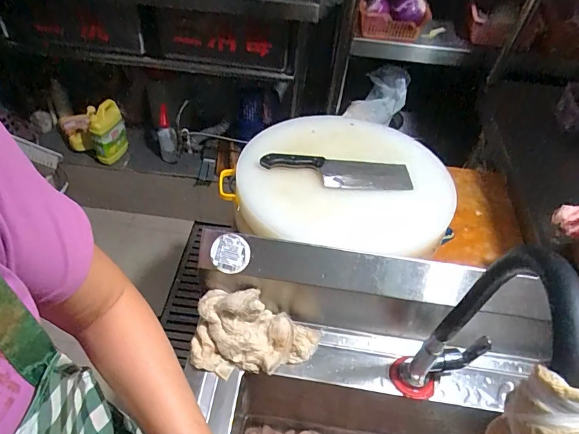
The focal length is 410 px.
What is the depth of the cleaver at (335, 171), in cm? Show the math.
Edges: (260, 166), (411, 180)
Actual span ~ 28.2 cm
Apparent span = sqrt((411 - 260)**2 + (180 - 166)**2) = 152 px
Depth = focal length * actual span / apparent span = 410 * 28.2 / 152 = 76.1 cm
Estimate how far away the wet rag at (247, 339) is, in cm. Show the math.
Edges: (192, 337), (320, 337)
Actual span ~ 16.2 cm
Apparent span = 320 - 192 = 128 px
Depth = focal length * actual span / apparent span = 410 * 16.2 / 128 = 51.9 cm
